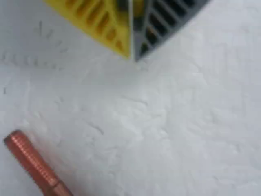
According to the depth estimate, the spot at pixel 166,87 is 0.151 meters from the camera.
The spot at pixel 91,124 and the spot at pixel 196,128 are 0.082 meters apart.
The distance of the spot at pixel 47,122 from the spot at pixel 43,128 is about 0.005 meters.
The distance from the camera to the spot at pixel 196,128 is 0.147 meters.
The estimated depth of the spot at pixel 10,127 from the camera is 0.142 meters.
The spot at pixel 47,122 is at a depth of 0.143 meters.
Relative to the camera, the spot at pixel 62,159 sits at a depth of 0.140 meters.
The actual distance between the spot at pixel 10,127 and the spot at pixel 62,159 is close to 0.047 meters.
